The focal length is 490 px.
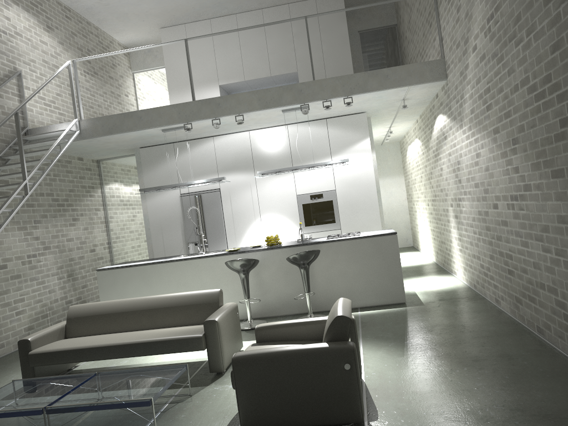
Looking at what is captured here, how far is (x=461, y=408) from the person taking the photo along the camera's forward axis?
327 centimetres

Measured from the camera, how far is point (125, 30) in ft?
36.6

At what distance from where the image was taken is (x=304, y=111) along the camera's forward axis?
7220mm

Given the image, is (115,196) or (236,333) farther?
(115,196)

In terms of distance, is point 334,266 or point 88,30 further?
point 88,30

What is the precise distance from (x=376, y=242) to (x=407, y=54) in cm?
532

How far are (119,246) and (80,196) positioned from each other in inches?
51.9

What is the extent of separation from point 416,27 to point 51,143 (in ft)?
21.2

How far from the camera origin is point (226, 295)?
7018mm

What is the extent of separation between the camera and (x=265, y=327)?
4.06 meters

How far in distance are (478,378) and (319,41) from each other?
8658 millimetres

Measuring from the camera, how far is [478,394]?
11.3 ft

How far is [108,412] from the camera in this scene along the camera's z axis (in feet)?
13.3

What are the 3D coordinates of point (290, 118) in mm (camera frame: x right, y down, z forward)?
(107, -1591, 8278)

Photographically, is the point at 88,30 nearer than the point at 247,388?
No

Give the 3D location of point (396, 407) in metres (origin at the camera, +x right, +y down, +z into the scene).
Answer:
(0.78, 1.35, 3.41)

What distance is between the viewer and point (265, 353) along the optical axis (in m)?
3.27

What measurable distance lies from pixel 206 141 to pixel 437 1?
4.44 m

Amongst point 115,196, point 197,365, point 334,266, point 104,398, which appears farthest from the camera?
point 115,196

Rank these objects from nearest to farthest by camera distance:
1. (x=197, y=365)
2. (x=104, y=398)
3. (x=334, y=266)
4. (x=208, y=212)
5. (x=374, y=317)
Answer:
1. (x=104, y=398)
2. (x=197, y=365)
3. (x=374, y=317)
4. (x=334, y=266)
5. (x=208, y=212)

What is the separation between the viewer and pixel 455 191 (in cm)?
738

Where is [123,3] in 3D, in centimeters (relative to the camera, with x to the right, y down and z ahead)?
(-320, -418, 982)

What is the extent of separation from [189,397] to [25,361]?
1.94 m
